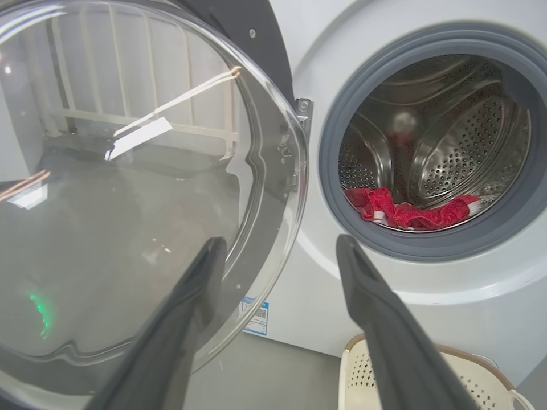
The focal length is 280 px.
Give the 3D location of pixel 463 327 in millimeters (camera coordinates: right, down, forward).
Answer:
(350, 225, 482)

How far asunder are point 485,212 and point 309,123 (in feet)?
1.11

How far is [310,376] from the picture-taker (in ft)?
1.95

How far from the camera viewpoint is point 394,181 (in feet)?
2.56

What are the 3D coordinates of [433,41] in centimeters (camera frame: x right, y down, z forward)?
(20.4, -20.9, 35.1)

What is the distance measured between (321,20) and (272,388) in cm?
66.5

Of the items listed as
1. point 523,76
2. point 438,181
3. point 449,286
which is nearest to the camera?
point 523,76

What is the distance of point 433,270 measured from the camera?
476 millimetres

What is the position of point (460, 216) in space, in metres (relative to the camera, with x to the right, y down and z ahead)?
(0.345, 0.022, 0.498)

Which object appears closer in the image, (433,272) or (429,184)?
(433,272)

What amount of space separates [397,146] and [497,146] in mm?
230

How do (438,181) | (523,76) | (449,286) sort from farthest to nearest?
(438,181), (449,286), (523,76)

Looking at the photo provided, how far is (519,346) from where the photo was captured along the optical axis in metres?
0.47

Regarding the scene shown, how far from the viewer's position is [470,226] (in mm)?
465

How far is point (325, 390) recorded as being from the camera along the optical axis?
0.56 metres

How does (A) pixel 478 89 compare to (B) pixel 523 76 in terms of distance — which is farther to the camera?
(A) pixel 478 89

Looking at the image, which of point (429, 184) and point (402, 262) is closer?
point (402, 262)

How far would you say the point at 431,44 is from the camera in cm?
35.0

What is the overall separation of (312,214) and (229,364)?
0.40 metres

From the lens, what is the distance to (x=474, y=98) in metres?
0.63

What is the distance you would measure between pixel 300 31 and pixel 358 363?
594 mm

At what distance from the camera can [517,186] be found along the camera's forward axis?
411 mm

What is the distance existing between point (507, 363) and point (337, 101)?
588 millimetres
